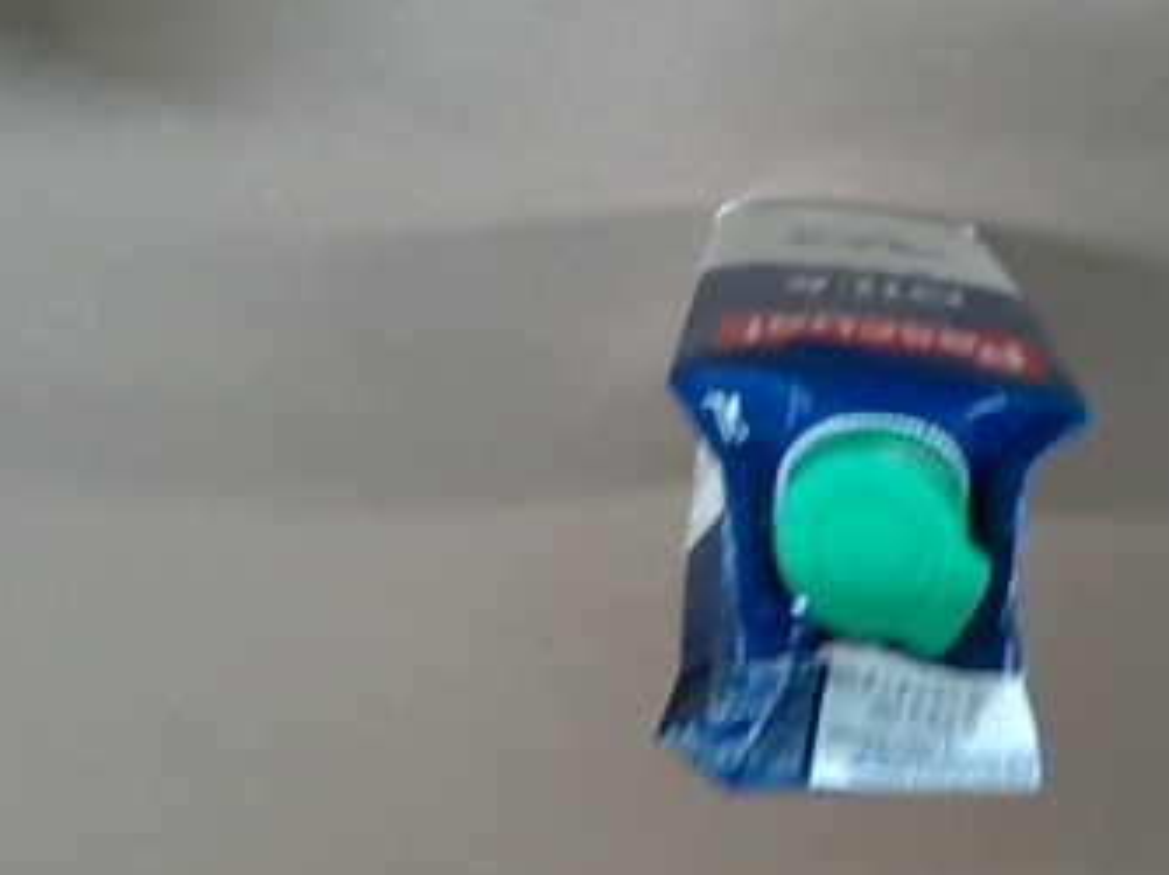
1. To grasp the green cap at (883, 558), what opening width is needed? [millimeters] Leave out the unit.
30
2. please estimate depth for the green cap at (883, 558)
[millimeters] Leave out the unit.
214
